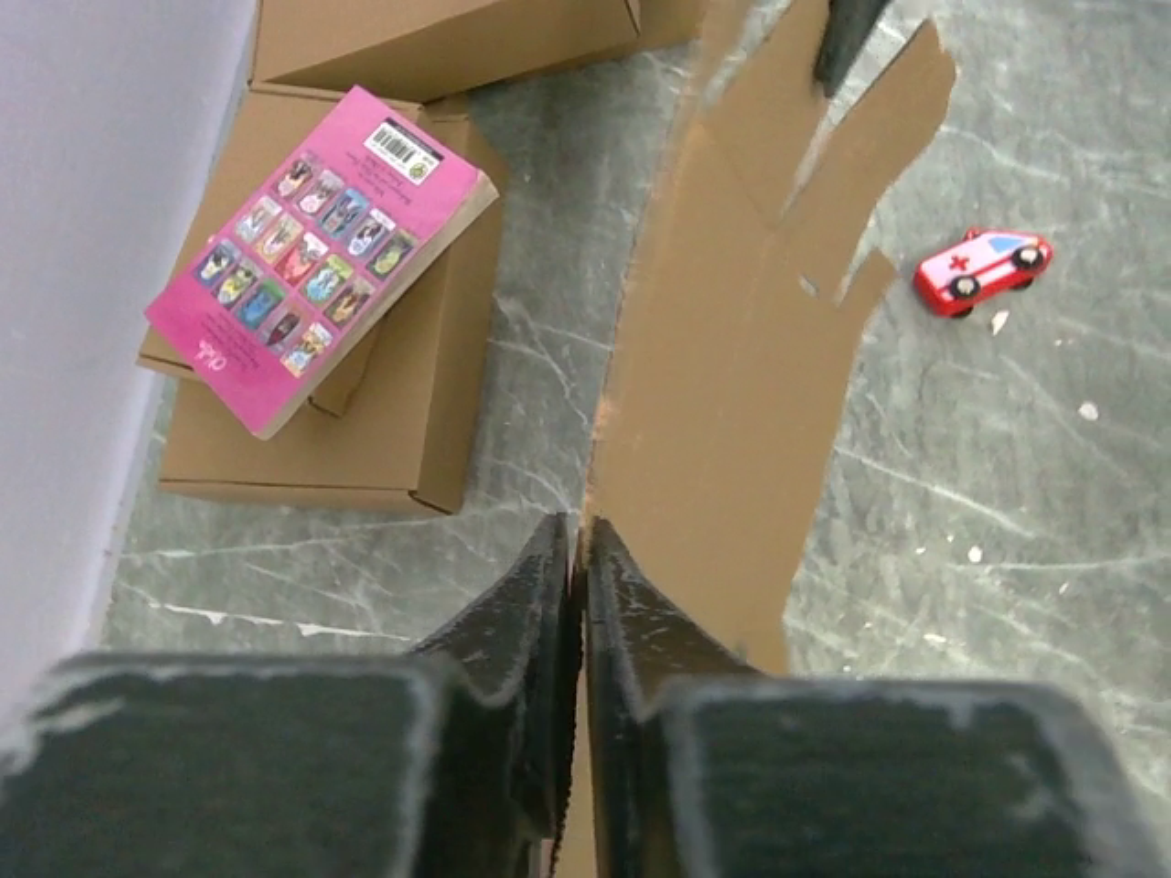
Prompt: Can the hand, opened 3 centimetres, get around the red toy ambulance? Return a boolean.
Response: False

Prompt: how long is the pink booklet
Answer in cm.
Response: 19.5 centimetres

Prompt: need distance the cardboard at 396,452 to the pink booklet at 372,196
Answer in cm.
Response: 15.3 centimetres

